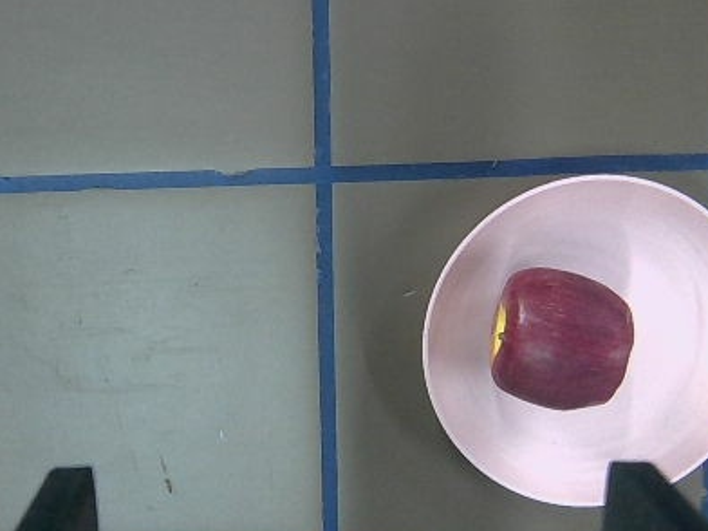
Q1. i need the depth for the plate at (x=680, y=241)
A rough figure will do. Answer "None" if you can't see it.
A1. 51 centimeters

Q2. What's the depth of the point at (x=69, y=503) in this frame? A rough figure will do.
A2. 12 centimeters

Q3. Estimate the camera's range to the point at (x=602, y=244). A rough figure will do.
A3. 52 centimeters

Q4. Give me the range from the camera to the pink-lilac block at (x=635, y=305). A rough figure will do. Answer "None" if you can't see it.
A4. None

